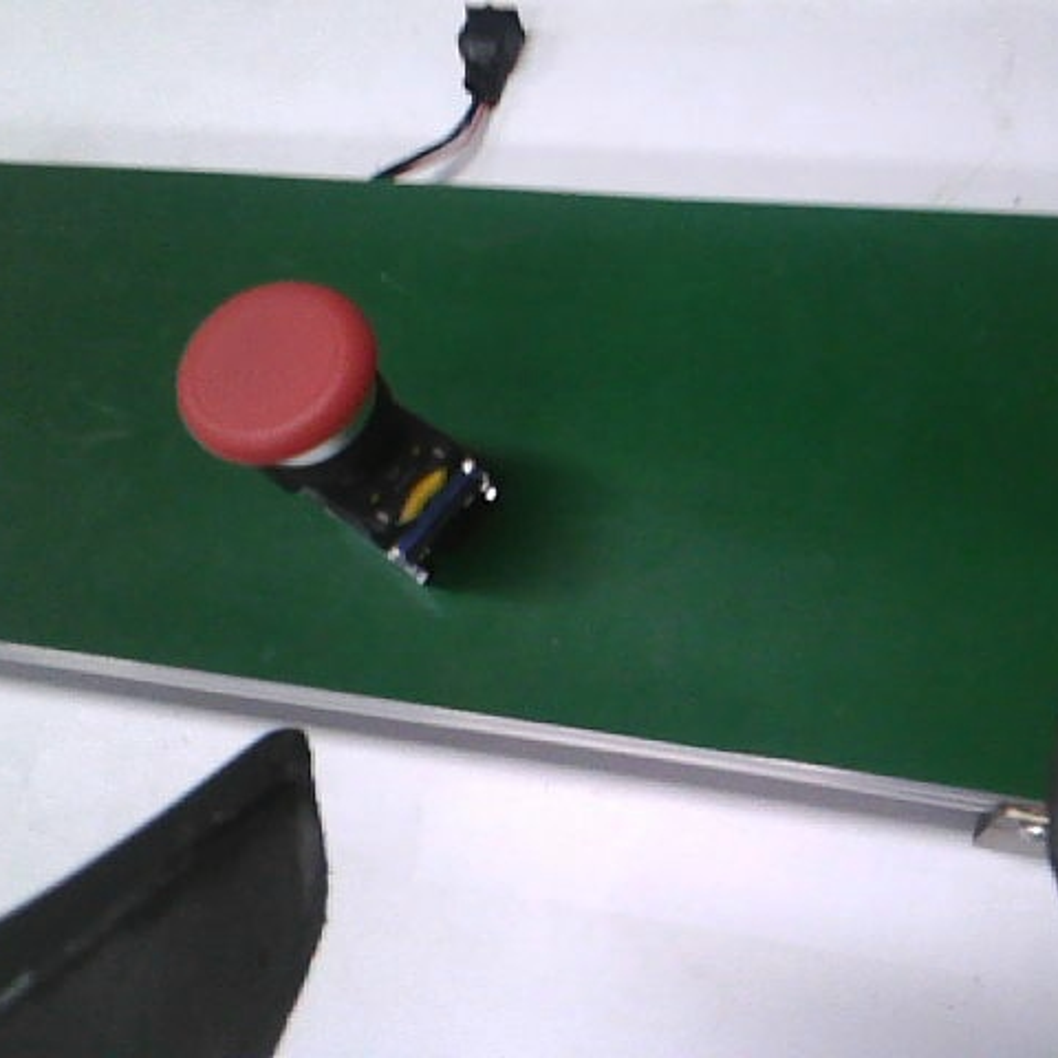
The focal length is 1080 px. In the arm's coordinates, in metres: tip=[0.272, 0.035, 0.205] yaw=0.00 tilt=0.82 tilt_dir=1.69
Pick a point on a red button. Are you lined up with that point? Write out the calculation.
Red button: pixel (276, 373)
Spot straight below the gripper: (798, 938)
Offset right in the picture: about -0.080 m
Offset up in the picture: about 0.087 m
Picture right, in the arm's axes = (cos(yaw), sin(yaw)) = (cos(0.00), sin(0.00)) = (1.000, 0.000)
Picture up, in the arm's axes = (-sin(yaw), cos(yaw)) = (0.000, 1.000)
Move = offset right * picture right + offset up * picture up = -0.080 * (1.000, 0.000) + 0.087 * (0.000, 1.000) = (-0.080, 0.087) m
Goal = tip + move = (0.272, 0.035) + (-0.080, 0.087) = (0.192, 0.122) m
Length of the move = sqrt((-0.080)^2 + 0.087^2) = 0.118 m
Lined up (within 0.02 m)? 0.118 >= 0.02, so no
